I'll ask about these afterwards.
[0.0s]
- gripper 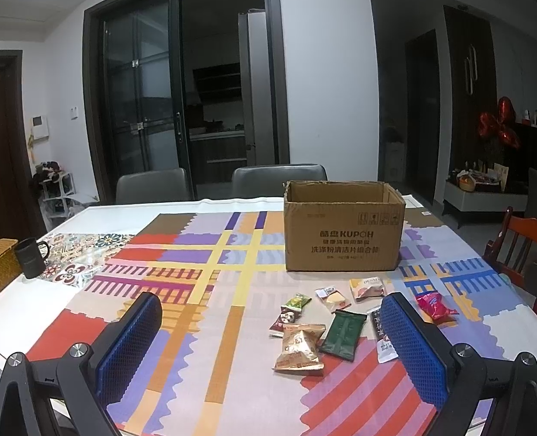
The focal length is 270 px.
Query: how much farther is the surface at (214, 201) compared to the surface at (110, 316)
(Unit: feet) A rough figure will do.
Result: 2
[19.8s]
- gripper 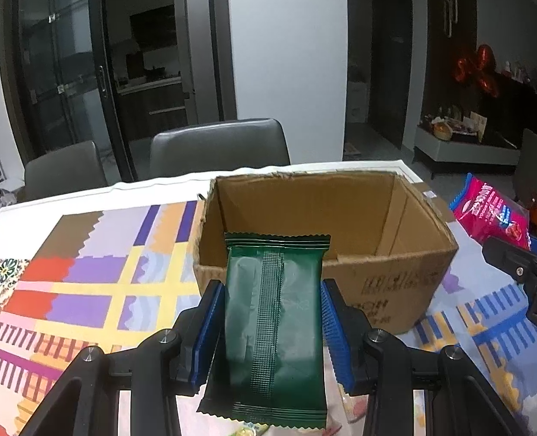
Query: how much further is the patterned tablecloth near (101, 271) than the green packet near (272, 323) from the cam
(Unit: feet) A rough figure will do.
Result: 1
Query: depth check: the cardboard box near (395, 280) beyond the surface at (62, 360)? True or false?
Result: False.
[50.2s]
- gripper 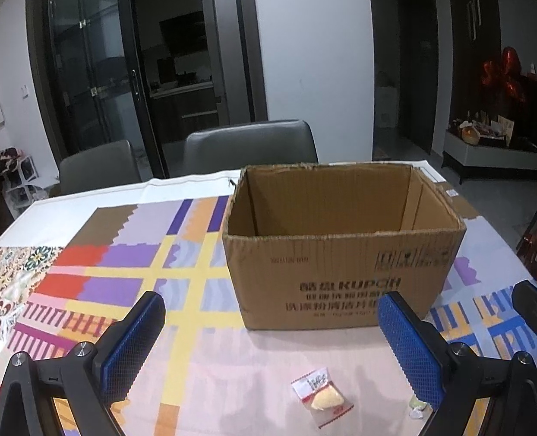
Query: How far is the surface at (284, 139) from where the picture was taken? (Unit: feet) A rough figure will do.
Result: 2
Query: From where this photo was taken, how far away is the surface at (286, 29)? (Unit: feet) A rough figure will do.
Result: 4
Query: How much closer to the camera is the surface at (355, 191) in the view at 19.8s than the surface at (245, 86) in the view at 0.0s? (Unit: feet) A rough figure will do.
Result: 5
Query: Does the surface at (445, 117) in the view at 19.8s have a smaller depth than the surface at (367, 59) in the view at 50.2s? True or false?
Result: False.
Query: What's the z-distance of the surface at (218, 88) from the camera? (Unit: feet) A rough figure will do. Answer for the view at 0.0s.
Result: 12
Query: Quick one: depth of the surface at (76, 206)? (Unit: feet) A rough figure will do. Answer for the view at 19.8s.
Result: 2
